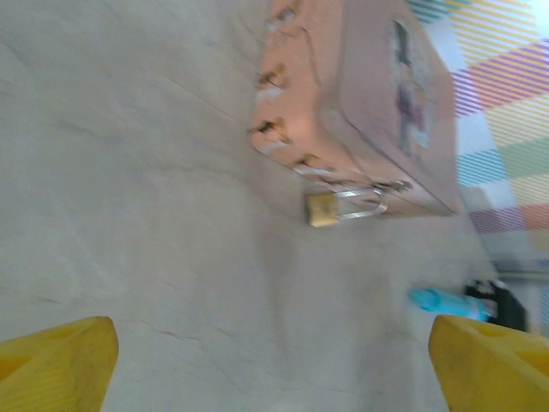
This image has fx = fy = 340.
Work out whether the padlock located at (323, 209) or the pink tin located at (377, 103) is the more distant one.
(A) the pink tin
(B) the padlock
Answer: B
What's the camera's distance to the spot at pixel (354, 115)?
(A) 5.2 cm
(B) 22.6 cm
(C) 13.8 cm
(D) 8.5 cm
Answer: B
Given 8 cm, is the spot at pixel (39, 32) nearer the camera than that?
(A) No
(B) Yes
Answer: A
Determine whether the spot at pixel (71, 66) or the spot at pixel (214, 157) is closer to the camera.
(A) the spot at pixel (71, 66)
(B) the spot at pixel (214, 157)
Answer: A
